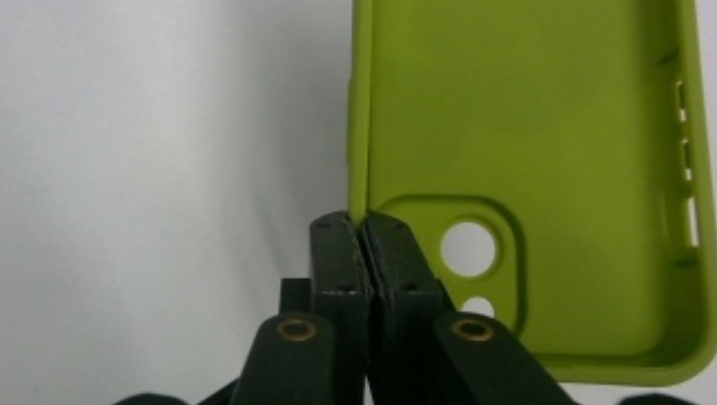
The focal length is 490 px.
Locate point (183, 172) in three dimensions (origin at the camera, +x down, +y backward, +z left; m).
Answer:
(-0.010, -0.161, 0.060)

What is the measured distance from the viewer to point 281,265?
16.8 centimetres

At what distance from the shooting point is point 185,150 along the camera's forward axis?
16.3 cm

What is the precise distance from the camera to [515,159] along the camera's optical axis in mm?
97

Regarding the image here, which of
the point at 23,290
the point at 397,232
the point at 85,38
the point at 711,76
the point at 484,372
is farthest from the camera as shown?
the point at 711,76

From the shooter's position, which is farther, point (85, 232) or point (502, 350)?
point (85, 232)

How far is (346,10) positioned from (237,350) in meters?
0.140

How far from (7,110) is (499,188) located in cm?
14.7

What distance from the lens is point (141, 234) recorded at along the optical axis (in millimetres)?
151

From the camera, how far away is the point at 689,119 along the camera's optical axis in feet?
0.305

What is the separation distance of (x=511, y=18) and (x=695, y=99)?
0.036 metres

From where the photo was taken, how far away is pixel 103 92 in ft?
0.511

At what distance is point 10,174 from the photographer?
0.139m

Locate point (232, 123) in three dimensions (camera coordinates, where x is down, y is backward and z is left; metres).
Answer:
(-0.028, -0.172, 0.045)

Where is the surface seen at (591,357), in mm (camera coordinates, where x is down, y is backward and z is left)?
(29, -92, -42)

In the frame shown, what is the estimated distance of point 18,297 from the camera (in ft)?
0.438

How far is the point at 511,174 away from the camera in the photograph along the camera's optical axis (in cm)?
9.7

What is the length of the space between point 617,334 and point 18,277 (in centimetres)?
15.5

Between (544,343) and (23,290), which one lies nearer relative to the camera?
(544,343)

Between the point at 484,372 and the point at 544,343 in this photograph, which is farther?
the point at 544,343

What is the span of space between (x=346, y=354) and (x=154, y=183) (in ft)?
0.361

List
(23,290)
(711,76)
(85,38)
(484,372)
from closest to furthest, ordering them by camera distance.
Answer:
(484,372) → (23,290) → (85,38) → (711,76)

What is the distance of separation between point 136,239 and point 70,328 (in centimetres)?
3.3
